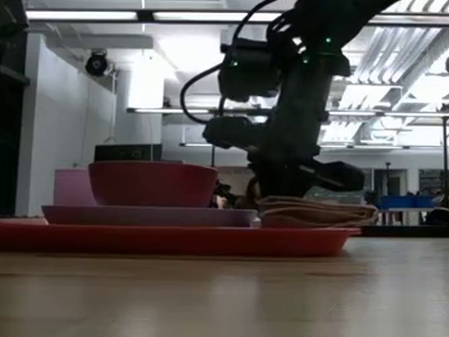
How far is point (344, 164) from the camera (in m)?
0.490
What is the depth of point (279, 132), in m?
0.465
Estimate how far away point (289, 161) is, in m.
0.483
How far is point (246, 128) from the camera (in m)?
0.432
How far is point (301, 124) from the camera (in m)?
0.465
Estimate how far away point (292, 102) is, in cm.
46.1
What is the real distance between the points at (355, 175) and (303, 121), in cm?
8.8
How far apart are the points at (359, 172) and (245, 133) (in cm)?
14.9
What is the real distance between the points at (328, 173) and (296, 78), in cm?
11.7
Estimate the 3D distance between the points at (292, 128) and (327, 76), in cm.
7.8
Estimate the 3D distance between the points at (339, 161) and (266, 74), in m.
0.131
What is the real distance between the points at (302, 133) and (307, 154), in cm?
2.9
